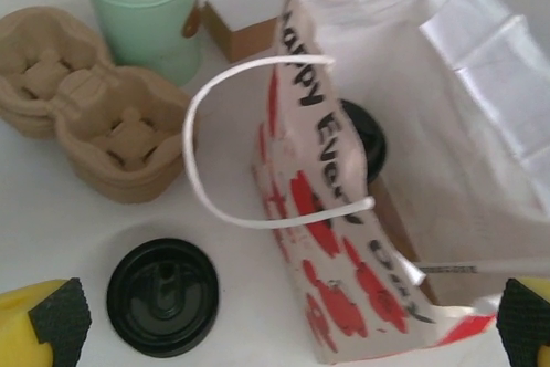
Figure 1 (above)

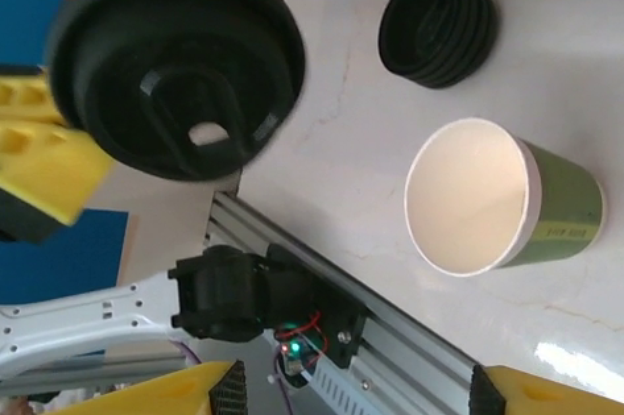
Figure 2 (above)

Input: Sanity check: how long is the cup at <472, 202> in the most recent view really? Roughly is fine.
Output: 11 cm
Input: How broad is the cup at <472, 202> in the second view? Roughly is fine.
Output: 8 cm
